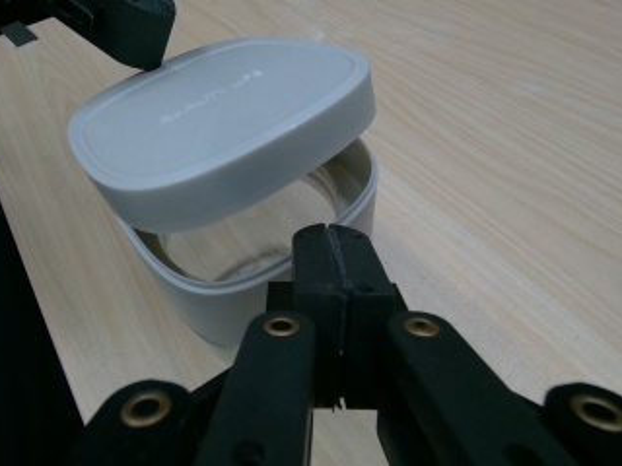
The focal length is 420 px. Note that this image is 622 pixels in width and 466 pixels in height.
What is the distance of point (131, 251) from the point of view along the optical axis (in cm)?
23.5

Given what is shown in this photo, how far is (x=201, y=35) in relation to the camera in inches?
14.50

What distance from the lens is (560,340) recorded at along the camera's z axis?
0.197 meters

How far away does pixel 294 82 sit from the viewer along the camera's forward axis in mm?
127

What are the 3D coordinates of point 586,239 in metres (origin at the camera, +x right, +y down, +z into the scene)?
(0.145, 0.004, 0.228)

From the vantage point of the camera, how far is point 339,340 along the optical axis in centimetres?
8.1

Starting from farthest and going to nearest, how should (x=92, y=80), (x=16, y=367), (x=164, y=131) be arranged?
1. (x=92, y=80)
2. (x=16, y=367)
3. (x=164, y=131)

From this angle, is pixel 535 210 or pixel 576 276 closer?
pixel 576 276

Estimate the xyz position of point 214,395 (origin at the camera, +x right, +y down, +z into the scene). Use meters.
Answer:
(-0.015, 0.026, 0.067)

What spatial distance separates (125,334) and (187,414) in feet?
0.557

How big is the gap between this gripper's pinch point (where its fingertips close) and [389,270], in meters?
0.116

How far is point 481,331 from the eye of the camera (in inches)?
7.91

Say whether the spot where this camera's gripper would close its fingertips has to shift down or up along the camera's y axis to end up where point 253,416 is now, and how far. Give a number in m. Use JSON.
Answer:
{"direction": "down", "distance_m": 0.016}

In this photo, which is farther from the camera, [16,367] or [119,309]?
[16,367]

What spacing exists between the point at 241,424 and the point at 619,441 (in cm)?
4.5

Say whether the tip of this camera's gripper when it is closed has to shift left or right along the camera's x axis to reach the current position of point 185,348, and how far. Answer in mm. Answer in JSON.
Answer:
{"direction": "left", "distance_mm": 64}

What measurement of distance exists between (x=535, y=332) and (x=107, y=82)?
344 millimetres

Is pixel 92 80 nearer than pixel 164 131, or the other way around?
pixel 164 131

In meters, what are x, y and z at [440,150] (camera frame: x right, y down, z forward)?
(0.081, -0.052, 0.271)

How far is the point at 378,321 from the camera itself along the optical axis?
79 mm

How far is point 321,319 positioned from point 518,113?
10.59 inches

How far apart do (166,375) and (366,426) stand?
9.3cm

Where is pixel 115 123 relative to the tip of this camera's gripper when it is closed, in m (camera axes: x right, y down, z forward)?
(-0.062, -0.040, 0.012)

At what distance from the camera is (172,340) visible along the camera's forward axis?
0.665 feet

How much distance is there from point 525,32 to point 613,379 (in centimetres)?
28.1

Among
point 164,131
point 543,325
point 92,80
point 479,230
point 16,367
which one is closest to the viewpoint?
point 164,131

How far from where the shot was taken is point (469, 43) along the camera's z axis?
0.341 metres
